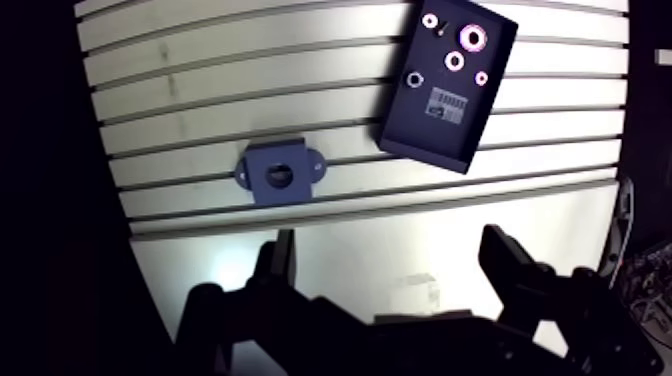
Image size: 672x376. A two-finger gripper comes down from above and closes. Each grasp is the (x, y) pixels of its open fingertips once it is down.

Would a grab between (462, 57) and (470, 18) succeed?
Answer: Yes

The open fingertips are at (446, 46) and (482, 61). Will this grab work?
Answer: No

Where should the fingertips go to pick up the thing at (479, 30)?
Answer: [[467, 60], [470, 15]]

